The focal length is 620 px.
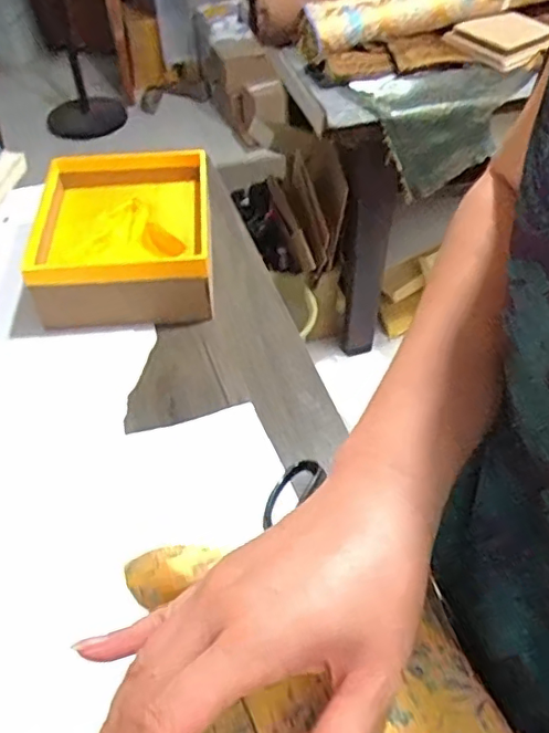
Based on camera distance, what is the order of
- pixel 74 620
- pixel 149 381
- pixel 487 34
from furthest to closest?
pixel 487 34 > pixel 149 381 > pixel 74 620

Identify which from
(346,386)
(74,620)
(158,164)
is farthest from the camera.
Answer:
(346,386)

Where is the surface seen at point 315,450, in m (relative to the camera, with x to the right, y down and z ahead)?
(0.042, 0.087, 0.641)

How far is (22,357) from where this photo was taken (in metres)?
0.754

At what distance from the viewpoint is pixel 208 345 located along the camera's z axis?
0.749 metres

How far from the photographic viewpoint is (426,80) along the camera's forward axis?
123.9 centimetres

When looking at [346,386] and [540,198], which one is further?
[346,386]

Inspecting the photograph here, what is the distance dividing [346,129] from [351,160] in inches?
3.38

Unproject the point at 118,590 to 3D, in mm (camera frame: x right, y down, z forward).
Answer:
(-165, 238, 651)

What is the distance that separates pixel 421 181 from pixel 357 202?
0.580 ft

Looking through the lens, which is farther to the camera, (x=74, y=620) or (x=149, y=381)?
(x=149, y=381)

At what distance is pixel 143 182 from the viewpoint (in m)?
0.861

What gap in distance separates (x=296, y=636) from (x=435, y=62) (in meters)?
1.307

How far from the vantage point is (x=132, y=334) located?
0.756 metres

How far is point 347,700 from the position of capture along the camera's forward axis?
22.9 cm

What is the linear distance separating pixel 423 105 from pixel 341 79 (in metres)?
0.171

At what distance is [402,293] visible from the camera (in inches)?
68.02

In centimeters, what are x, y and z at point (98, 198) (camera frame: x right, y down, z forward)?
(-24.7, -23.6, 86.8)

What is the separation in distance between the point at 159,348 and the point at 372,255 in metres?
0.894

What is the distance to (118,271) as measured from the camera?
70.4cm

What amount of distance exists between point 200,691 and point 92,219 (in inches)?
30.85

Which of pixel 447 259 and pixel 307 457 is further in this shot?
pixel 307 457

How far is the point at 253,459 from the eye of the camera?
69.9 cm
